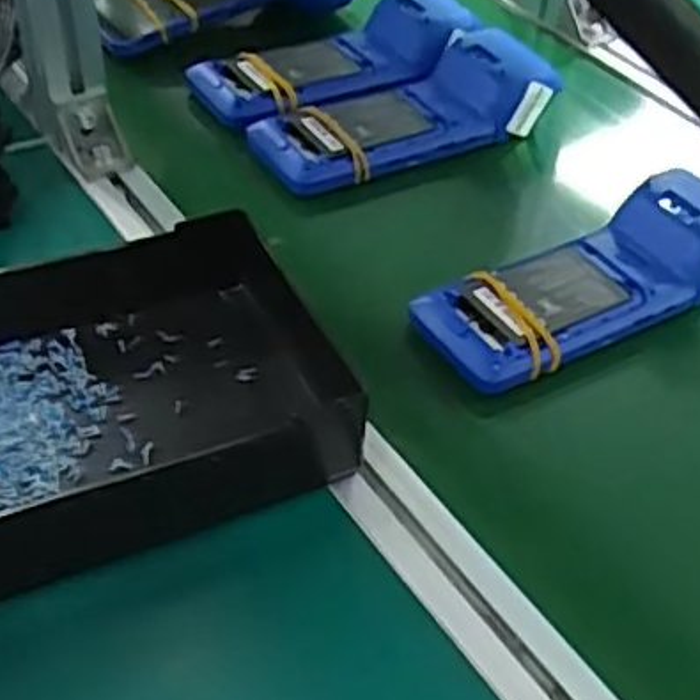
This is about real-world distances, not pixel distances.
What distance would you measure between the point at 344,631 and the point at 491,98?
17.48 inches

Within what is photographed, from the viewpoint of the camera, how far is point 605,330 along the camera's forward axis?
1.916 feet

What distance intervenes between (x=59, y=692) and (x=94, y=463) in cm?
10.4

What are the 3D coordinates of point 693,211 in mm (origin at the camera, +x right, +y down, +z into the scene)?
(212, -86, 612)

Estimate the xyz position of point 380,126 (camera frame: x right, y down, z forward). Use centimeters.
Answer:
(2.2, -15.5, 71.1)

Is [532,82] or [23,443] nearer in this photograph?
[23,443]

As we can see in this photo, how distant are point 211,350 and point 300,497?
107mm

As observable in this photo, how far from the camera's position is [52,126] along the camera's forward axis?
68.4 cm

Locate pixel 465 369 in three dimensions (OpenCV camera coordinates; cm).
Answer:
(6.3, 1.1, 54.6)

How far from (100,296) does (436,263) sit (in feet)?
1.119

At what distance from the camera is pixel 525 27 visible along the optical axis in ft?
3.043

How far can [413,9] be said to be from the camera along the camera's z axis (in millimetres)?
803

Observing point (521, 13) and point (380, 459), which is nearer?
point (380, 459)

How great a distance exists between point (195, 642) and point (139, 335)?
6.80 inches

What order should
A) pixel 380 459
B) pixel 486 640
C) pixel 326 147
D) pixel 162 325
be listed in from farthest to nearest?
pixel 326 147 > pixel 162 325 > pixel 380 459 > pixel 486 640

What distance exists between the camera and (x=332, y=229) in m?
0.720

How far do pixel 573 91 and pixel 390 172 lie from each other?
1.077 ft

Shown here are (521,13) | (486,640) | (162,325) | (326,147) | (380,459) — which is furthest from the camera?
(521,13)

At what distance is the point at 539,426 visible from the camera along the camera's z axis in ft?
1.834

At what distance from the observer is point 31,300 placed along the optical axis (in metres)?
0.527

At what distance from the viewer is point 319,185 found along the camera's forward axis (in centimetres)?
68.3

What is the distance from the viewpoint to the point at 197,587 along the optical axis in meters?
0.451

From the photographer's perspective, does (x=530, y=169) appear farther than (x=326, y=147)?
Yes
